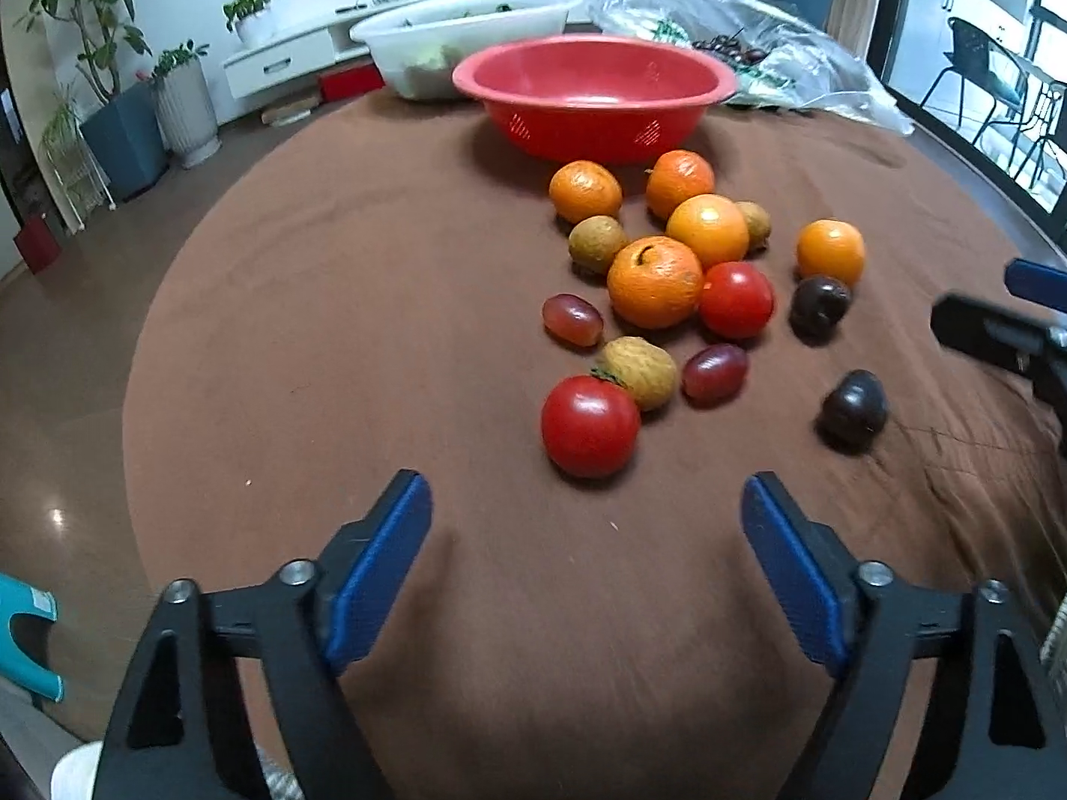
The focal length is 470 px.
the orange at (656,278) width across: 4cm
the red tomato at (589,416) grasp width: 3cm
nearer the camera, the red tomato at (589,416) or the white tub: the red tomato
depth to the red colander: 34cm
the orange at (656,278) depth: 18cm
